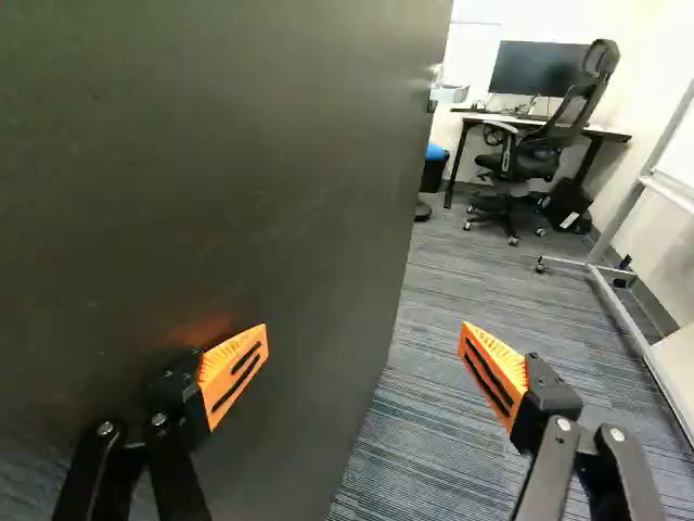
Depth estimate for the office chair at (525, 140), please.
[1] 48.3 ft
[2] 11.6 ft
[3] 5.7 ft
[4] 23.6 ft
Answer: 3
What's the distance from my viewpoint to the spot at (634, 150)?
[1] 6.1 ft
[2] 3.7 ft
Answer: 1
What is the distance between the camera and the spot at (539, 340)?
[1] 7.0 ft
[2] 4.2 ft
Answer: 2
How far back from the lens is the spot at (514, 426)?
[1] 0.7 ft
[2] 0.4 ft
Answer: 2
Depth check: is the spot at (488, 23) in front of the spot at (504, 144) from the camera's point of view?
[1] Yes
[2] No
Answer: 2
